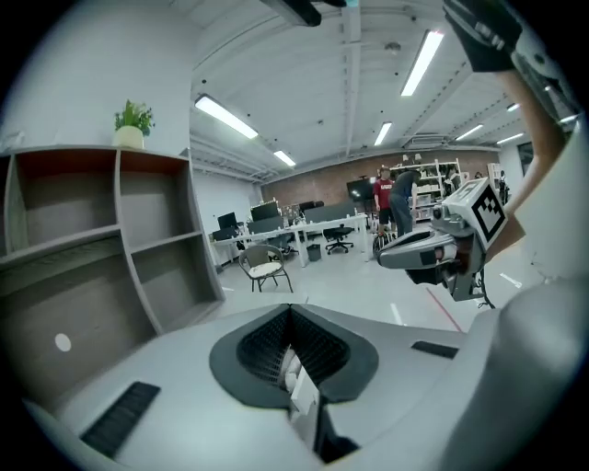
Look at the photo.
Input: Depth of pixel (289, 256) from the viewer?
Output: 3640 millimetres
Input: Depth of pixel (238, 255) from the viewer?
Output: 4336 millimetres
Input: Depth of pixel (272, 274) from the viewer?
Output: 1508 millimetres
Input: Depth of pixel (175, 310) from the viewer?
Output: 390 millimetres
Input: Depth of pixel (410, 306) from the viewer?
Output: 1019 millimetres
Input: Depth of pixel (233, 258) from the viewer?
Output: 4152 millimetres
